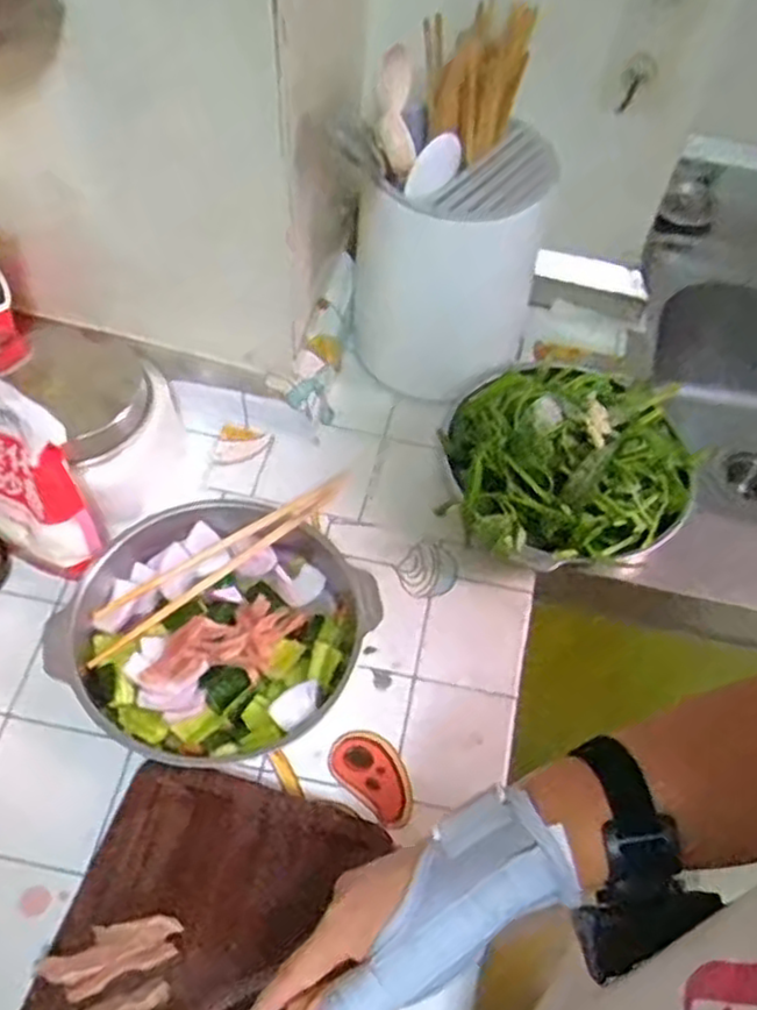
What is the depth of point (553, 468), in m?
0.679
